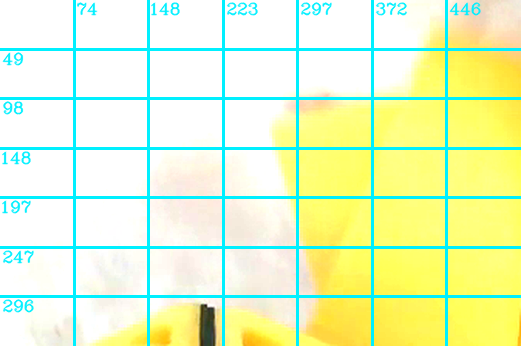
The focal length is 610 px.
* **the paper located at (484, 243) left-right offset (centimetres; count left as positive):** -5.5
